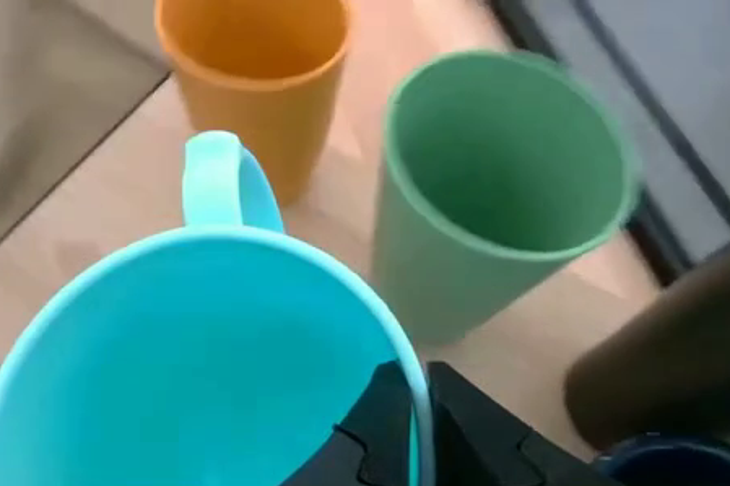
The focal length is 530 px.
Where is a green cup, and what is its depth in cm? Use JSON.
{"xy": [511, 186], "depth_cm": 21.6}
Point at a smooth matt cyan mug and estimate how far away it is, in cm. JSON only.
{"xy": [189, 366], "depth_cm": 13.3}
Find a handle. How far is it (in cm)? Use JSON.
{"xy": [225, 187], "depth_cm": 11.5}
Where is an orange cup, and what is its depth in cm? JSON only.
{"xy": [254, 49], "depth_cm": 23.3}
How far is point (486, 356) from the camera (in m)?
0.26
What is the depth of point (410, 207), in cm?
15.6
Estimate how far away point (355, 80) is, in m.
0.37
